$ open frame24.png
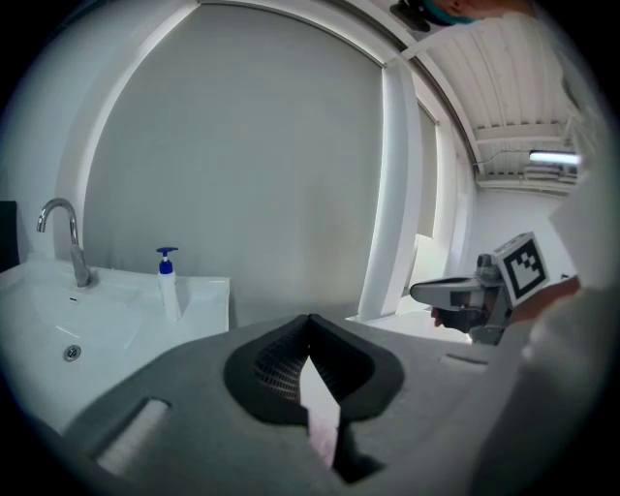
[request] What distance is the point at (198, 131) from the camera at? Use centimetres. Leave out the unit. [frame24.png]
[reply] 39.3
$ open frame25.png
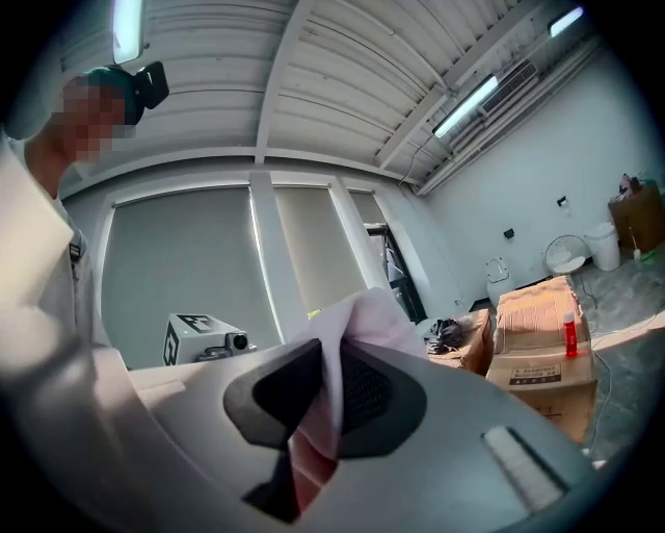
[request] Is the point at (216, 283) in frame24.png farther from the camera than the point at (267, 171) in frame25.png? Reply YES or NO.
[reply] NO
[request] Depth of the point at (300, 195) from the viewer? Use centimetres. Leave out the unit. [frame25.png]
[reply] 176.3
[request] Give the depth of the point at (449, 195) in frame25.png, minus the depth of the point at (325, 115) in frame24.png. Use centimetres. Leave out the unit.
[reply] 197.9
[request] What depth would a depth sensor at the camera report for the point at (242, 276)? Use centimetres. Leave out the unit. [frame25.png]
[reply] 119.5
